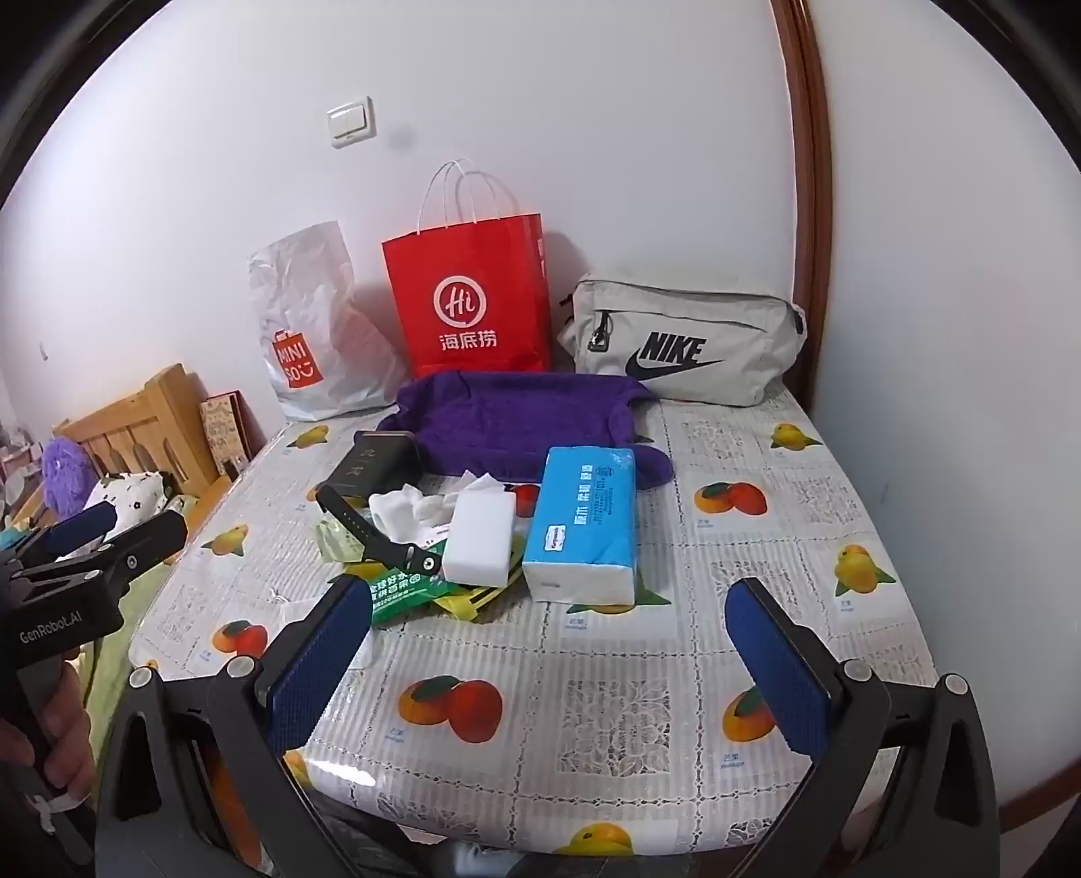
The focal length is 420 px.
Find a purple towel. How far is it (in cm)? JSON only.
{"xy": [478, 422], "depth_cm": 59.3}
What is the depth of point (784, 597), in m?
0.31
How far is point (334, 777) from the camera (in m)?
0.21
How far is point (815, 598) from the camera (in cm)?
30.5
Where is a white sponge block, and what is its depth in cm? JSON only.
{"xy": [478, 541], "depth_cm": 32.4}
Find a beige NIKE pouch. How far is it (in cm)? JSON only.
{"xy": [692, 336], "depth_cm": 55.1}
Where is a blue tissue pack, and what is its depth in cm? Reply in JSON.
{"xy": [580, 547], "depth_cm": 32.2}
